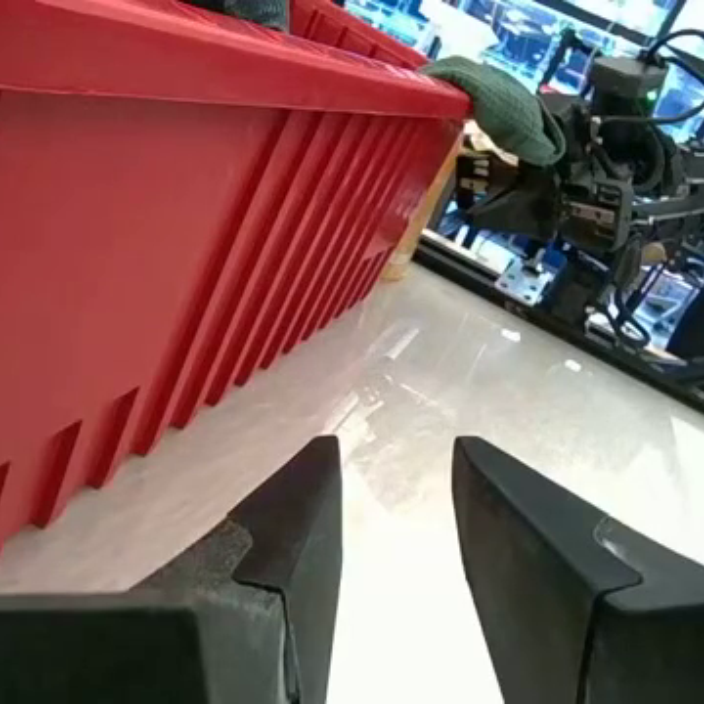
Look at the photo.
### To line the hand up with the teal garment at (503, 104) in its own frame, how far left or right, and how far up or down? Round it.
right 11 centimetres; up 7 centimetres

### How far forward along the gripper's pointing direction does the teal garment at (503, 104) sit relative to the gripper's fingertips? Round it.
39 centimetres

